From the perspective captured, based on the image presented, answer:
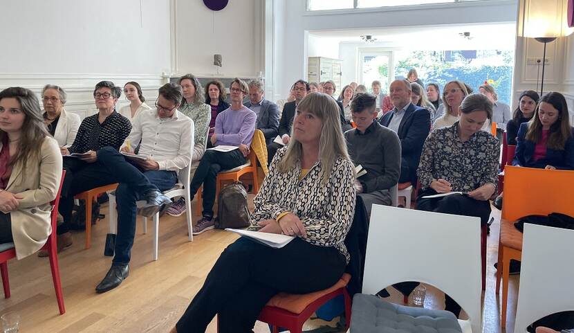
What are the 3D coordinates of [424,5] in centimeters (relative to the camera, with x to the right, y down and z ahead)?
(249, -292, 866)

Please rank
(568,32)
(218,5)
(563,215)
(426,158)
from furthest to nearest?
(218,5)
(568,32)
(426,158)
(563,215)

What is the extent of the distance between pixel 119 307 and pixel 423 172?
2.05 metres

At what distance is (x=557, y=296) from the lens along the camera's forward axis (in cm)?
166

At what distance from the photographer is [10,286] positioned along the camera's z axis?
3.02m

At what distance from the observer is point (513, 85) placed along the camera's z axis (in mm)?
6500

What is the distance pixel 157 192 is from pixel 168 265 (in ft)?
1.72

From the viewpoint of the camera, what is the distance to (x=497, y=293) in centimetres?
291

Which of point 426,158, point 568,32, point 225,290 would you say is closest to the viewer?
point 225,290

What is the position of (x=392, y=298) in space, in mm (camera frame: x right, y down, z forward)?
(647, 806, 2924)

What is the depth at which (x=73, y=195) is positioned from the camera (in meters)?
3.74

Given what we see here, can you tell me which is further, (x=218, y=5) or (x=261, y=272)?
(x=218, y=5)

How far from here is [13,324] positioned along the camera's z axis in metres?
2.40

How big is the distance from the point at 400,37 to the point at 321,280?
34.2 ft

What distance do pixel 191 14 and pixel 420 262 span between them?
6634mm

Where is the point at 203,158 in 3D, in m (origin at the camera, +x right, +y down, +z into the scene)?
(-0.78, -0.08, 4.46)

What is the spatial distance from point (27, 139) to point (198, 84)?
247cm

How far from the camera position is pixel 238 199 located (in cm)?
432

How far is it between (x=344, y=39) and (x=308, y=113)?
996cm

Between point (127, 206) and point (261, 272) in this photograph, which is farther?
point (127, 206)

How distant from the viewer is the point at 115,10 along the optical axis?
19.4ft

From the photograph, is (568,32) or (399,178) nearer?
(399,178)

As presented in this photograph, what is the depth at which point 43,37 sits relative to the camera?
5020 millimetres
